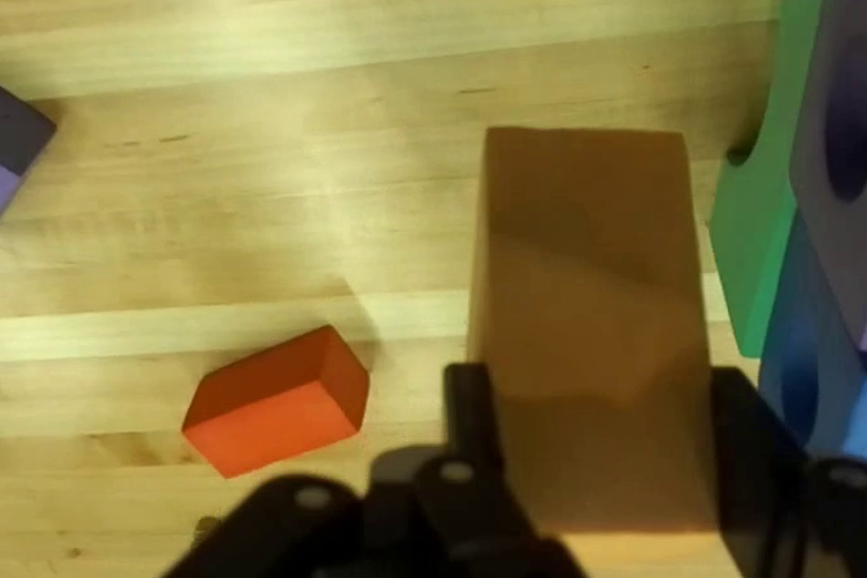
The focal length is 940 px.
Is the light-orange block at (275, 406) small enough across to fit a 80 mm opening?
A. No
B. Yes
B

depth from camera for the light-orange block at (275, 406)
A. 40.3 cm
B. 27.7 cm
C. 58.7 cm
A

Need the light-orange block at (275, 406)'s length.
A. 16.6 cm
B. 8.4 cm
B

